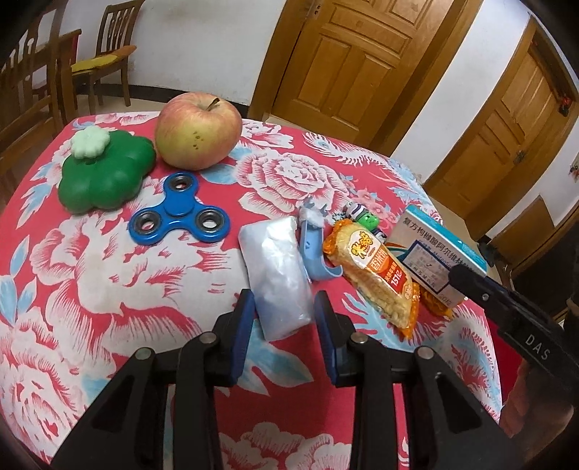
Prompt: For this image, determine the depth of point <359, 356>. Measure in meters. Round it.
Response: 0.07 m.

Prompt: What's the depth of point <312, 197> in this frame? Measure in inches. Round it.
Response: 8 in.

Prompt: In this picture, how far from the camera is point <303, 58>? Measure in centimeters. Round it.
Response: 114 cm.

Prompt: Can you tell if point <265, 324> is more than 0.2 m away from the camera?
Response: No.

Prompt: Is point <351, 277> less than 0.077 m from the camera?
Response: No.

